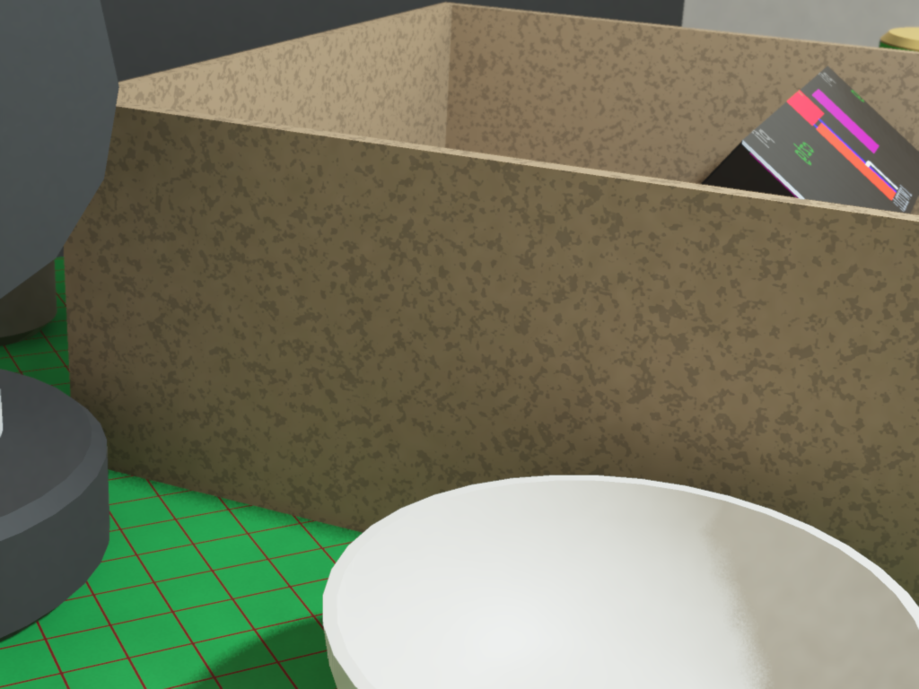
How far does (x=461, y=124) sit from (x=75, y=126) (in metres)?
0.36

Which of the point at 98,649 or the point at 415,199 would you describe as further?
the point at 415,199

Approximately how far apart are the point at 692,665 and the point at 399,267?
134mm

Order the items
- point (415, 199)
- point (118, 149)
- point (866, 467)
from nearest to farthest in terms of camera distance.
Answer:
point (866, 467) → point (415, 199) → point (118, 149)

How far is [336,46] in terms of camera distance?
1.891 ft

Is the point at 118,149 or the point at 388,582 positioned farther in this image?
the point at 118,149

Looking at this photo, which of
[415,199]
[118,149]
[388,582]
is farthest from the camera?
[118,149]

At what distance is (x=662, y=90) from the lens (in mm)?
654

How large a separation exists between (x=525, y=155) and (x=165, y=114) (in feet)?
0.99

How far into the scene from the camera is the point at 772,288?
360mm

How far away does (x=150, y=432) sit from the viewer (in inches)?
17.78

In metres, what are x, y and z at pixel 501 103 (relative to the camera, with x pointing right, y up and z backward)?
(0.020, 0.116, -0.686)

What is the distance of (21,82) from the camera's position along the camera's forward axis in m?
0.34

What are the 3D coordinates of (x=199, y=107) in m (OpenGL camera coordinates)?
(-0.089, 0.082, -0.489)

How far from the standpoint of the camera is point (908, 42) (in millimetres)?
726

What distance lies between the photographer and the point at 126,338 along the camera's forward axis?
44.4cm

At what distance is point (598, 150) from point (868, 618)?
0.38 m

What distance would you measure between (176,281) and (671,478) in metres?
0.16

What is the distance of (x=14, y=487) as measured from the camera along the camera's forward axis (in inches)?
14.63

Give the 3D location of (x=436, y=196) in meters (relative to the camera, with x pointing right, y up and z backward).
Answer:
(-0.006, 0.040, -0.388)

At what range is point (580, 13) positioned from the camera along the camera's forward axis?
3.353 feet

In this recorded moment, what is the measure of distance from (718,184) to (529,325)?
0.10m

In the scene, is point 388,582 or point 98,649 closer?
point 388,582
